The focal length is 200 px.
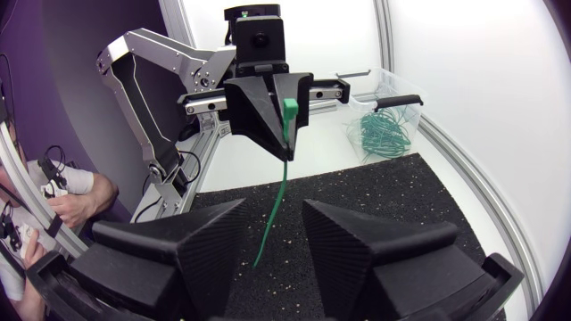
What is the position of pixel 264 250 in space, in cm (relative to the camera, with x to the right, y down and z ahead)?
(-2.2, 17.7, 32.9)

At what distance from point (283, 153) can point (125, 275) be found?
0.318 feet

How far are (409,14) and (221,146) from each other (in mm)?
788

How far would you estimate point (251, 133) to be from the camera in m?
0.17

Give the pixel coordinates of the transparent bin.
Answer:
[392,94]

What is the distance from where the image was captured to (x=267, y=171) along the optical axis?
0.53m

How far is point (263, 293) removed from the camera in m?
0.26

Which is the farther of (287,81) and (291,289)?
(291,289)

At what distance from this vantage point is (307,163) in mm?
523

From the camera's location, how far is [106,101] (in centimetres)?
113.9

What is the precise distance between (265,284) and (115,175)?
5.031 ft

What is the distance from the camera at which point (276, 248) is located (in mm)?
328

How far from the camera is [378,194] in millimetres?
368

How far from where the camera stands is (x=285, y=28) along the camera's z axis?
2.008ft

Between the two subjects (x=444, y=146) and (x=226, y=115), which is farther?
(x=444, y=146)

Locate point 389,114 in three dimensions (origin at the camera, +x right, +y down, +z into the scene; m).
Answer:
(0.262, -0.084, 0.416)

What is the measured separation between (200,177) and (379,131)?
1.591 ft

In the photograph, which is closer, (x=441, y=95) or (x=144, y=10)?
(x=441, y=95)
